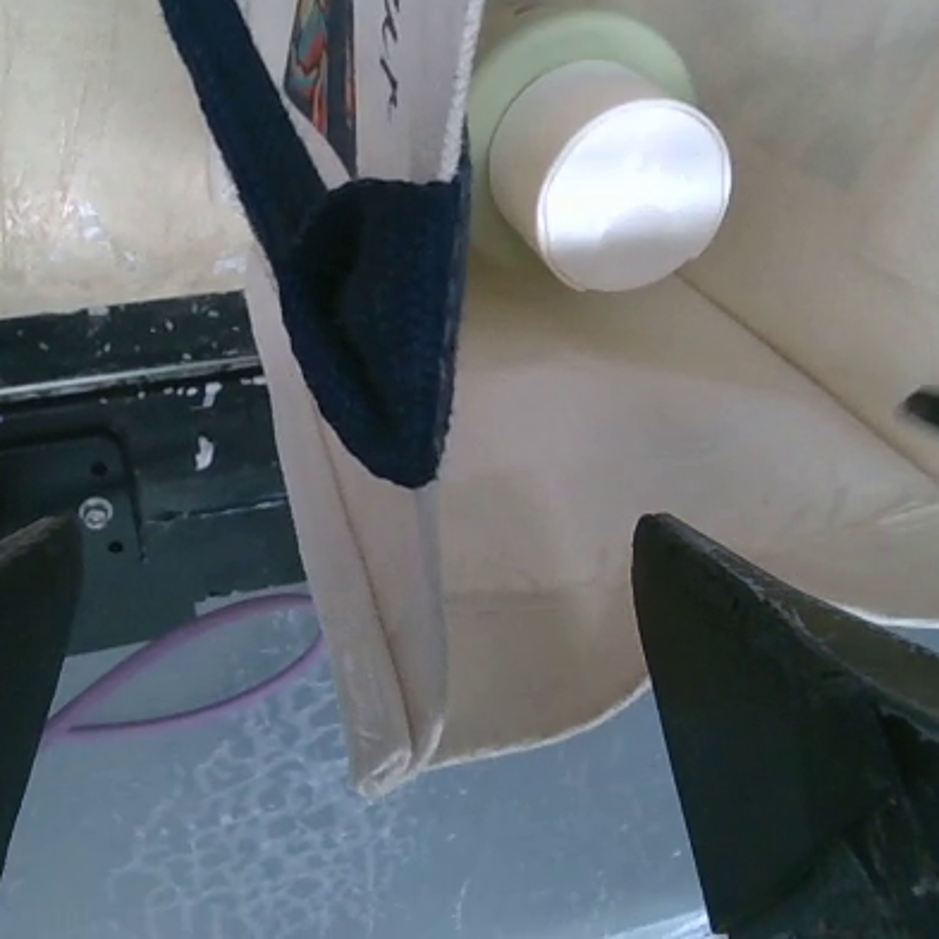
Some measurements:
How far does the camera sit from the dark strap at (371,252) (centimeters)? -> About 10 centimeters
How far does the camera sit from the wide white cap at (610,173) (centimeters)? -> About 20 centimeters
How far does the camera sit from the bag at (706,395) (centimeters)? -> About 22 centimeters
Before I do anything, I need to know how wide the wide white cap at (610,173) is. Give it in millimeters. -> About 54 millimeters
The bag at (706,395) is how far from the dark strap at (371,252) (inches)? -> About 5 inches
